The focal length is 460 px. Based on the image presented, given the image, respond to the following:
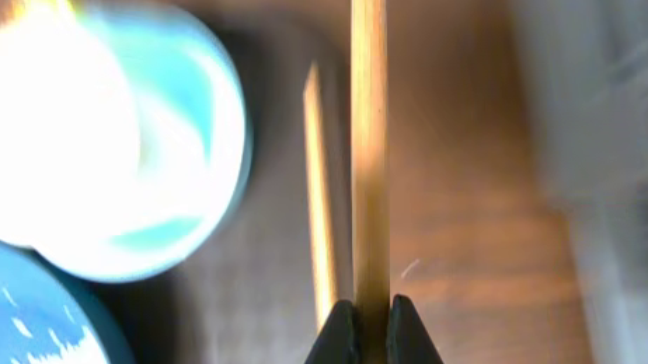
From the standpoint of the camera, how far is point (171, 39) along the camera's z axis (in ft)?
0.71

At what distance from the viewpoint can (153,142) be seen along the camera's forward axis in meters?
0.18

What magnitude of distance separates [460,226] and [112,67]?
0.566 ft

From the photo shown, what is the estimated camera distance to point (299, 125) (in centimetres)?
24.8

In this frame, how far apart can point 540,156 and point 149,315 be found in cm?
22.4

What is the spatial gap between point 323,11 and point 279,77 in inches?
1.80

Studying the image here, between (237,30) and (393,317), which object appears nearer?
(393,317)

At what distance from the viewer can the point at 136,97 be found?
0.575ft

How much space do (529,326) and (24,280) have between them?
0.26 metres

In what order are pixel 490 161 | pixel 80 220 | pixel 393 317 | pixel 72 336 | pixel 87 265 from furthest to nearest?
pixel 72 336 > pixel 490 161 > pixel 87 265 > pixel 80 220 > pixel 393 317

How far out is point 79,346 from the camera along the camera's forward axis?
0.25 m

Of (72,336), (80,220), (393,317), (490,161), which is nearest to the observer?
(393,317)

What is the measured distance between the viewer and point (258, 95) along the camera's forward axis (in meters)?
0.26

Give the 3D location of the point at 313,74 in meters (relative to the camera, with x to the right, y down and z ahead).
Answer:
(-0.005, -0.059, 0.250)

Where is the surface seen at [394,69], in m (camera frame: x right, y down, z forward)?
(0.039, -0.062, 0.246)

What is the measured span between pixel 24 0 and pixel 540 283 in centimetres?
34.2

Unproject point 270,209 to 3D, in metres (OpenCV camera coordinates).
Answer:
(-0.028, 0.014, 0.247)

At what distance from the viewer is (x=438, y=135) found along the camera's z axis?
0.24 m

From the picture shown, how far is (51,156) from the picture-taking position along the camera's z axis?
0.18m

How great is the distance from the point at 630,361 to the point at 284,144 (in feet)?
0.68

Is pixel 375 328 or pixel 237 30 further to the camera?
pixel 237 30

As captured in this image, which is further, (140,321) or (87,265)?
(140,321)

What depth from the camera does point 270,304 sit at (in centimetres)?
24.2
